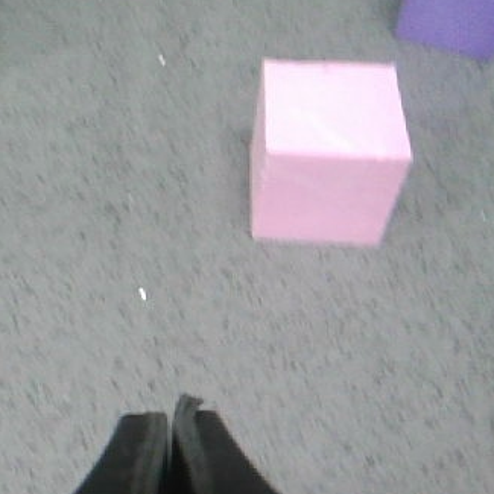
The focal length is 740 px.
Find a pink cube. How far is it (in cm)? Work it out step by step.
Pixel: (330, 143)
Endpoints: (327, 242), (335, 63)
Size in the image = sqrt((335 - 327)**2 + (242 - 63)**2) = 179 px
Actual size ~ 8.4 cm
Distance from the camera = focal length * actual size / size in the image = 740 * 8.4 / 179 = 34.7 cm
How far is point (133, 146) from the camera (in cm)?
40.7
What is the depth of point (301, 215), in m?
0.35
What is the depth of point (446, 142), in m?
0.41
